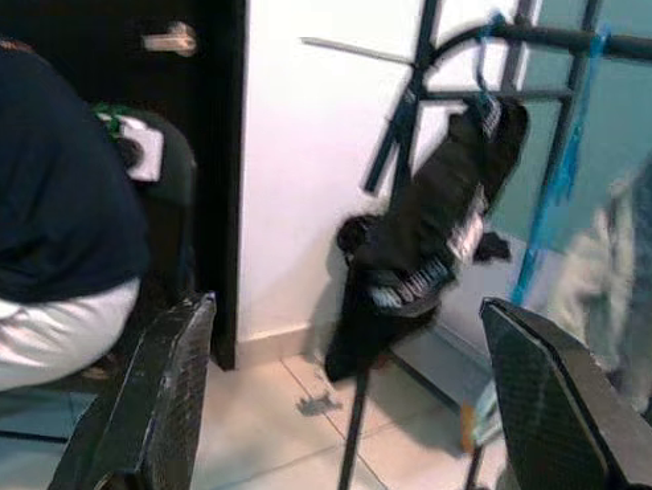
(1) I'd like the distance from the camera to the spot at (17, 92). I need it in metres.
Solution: approximately 0.702 metres
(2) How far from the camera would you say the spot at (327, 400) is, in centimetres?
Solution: approximately 126.5 centimetres
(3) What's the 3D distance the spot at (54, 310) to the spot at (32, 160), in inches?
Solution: approximately 8.1 inches
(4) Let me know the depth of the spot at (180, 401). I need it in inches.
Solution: approximately 3.2 inches
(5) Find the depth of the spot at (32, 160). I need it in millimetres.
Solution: approximately 701 millimetres
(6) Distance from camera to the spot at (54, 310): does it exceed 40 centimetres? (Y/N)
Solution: Y
